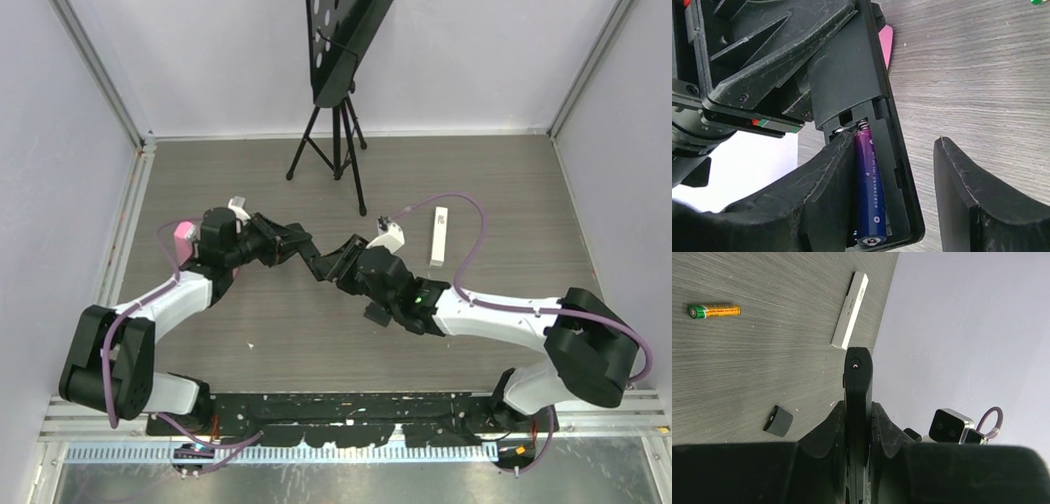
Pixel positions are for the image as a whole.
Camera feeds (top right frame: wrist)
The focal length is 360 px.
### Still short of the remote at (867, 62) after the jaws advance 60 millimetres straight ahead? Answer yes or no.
No.

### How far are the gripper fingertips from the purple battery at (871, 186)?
1.0 inches.

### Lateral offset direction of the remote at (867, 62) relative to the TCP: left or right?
Left.

